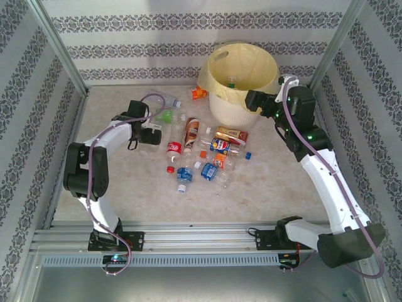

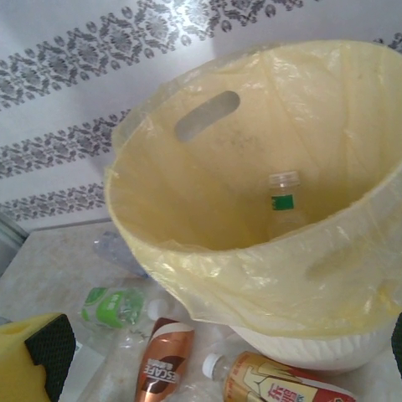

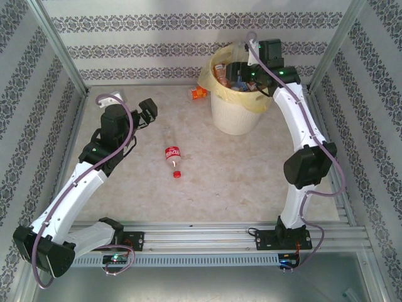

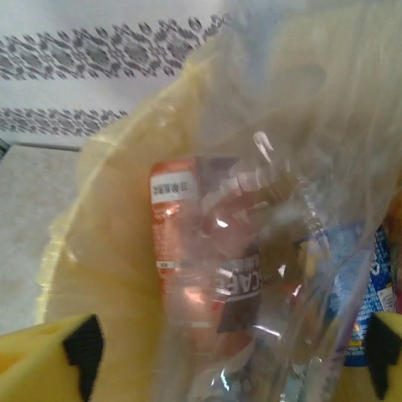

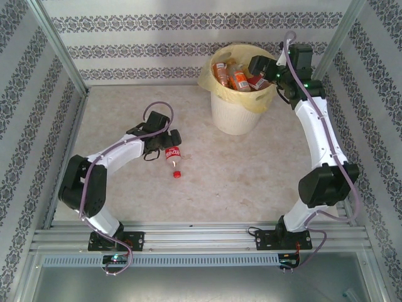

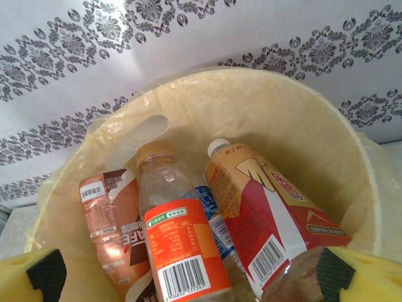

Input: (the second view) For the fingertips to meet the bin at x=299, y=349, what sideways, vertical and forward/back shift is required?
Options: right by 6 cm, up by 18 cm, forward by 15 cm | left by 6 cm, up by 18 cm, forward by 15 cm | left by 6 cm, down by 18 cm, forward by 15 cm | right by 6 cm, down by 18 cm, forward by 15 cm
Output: right by 6 cm, down by 18 cm, forward by 15 cm
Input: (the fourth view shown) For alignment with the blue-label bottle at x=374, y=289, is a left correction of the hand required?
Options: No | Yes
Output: No
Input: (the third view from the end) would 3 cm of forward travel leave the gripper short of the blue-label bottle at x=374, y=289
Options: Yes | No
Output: Yes
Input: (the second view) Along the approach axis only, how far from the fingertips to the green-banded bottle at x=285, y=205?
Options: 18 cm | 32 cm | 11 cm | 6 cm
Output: 32 cm
